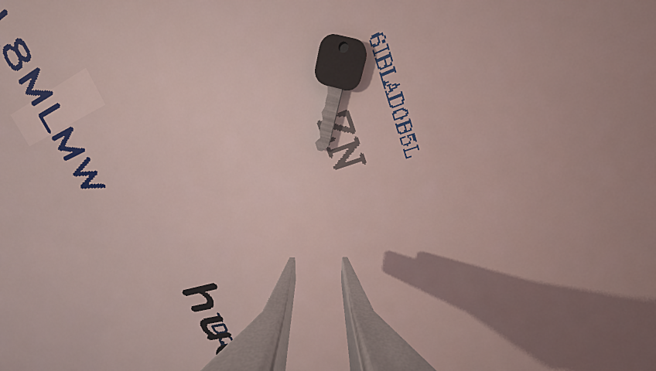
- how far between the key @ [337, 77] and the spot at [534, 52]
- 7.2 cm
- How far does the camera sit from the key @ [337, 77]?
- 10.7 cm
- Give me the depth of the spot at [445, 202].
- 11.6 cm
